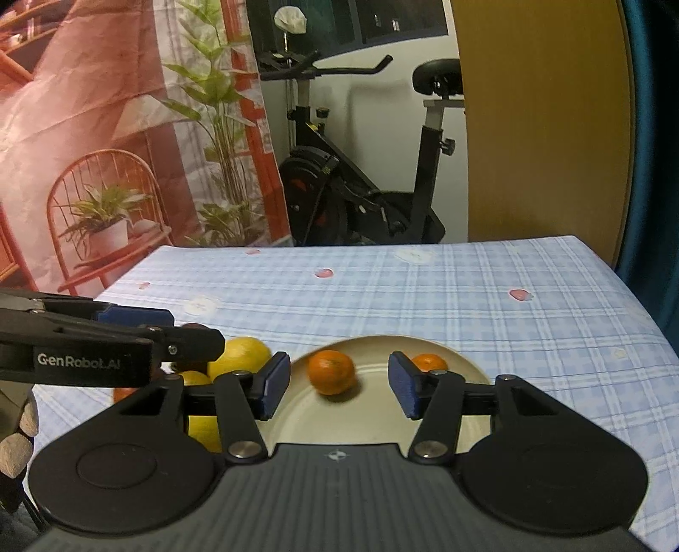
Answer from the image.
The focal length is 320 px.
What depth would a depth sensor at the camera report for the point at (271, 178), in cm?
124.9 cm.
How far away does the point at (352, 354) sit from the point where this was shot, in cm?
28.8 cm.
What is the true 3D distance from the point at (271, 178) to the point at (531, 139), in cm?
103.2 cm.
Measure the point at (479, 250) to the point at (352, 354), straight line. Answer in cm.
29.0 cm.
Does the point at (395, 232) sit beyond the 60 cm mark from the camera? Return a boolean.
True
